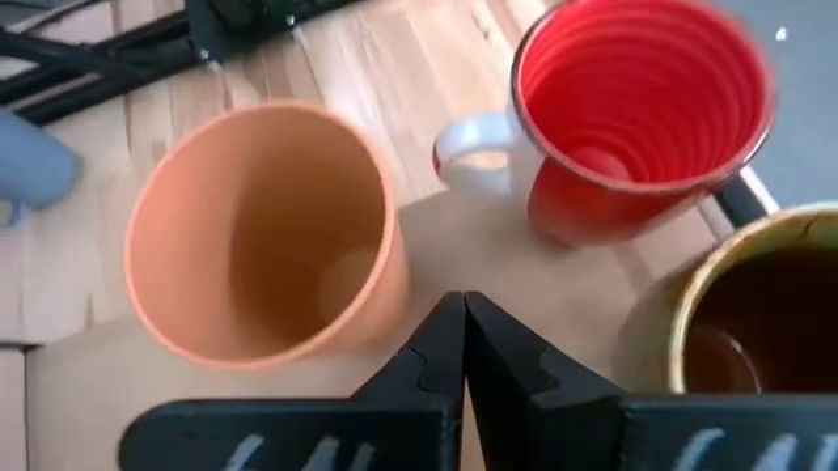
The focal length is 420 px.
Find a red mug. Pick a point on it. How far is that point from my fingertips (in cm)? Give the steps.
Where the fingertips would meet: at (468, 308), depth ≈ 10.9 cm
Red mug: at (635, 122), depth ≈ 20.7 cm
Forward = object depth − fingertip depth = 20.7 − 10.9 = 9.8 cm
Right of the fingertips ≈ 9.2 cm
Down from the fingertips ≈ -7.5 cm
Total distance = √(forward² + right² + down²) = √(9.8² + 9.2² + (-7.5)²) = 15.4 cm
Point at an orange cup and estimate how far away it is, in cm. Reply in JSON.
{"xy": [266, 261], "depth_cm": 19.5}
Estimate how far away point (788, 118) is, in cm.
41.1
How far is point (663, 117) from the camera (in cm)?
19.3
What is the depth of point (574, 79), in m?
0.196
